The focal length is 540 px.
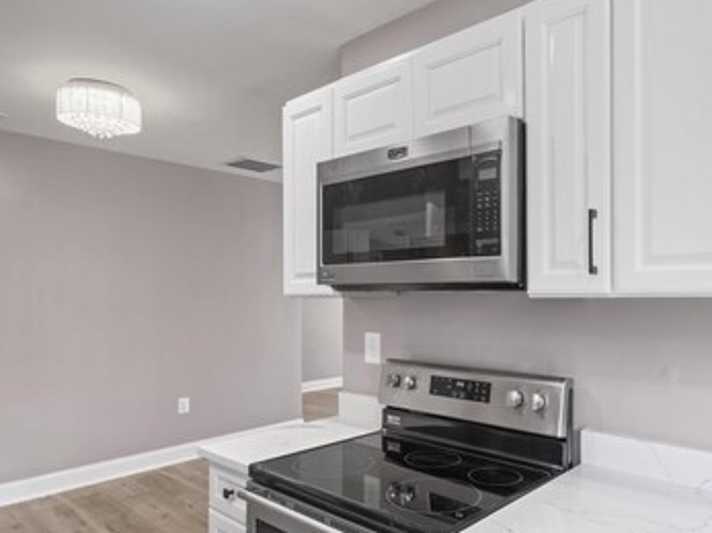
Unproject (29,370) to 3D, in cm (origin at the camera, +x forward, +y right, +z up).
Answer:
(401, -217, -72)

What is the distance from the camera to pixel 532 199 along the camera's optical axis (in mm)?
1370

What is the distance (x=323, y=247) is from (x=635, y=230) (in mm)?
1019

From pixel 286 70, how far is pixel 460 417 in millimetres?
1959

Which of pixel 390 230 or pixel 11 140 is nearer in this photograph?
pixel 390 230

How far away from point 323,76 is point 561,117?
1805mm

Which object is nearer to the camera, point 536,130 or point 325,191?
point 536,130

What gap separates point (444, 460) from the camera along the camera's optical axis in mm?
1662

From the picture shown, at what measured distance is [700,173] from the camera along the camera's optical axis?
1065 mm

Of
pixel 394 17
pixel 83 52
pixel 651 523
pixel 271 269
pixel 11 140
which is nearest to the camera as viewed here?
pixel 651 523

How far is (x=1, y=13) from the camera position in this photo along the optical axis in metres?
2.41

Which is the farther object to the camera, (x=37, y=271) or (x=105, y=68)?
(x=37, y=271)

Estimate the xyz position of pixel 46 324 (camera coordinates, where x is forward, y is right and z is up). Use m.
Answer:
(4.08, -2.10, -0.42)

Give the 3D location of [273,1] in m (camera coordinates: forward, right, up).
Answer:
(2.18, -0.29, 1.01)

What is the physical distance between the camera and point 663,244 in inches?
44.0

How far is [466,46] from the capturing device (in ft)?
5.04

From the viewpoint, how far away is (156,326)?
4.57m

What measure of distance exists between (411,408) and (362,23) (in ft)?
5.18

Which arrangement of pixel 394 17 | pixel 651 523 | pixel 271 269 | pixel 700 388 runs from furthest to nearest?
1. pixel 271 269
2. pixel 394 17
3. pixel 700 388
4. pixel 651 523

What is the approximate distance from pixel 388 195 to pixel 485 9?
85 centimetres

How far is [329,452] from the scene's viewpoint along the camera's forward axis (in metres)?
1.77

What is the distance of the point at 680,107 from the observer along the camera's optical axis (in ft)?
3.63

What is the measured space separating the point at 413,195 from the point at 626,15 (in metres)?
0.70
